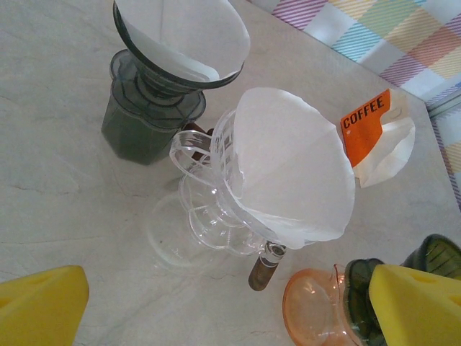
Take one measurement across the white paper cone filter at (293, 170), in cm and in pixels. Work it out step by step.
Physical size ≈ 9.5 cm
Edge pixels: (234, 117), (348, 220)
Apparent size = √((348 − 234)² + (220 − 117)²) = 154 px
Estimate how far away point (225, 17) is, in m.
0.233
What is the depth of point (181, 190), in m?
0.350
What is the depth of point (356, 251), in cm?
46.0
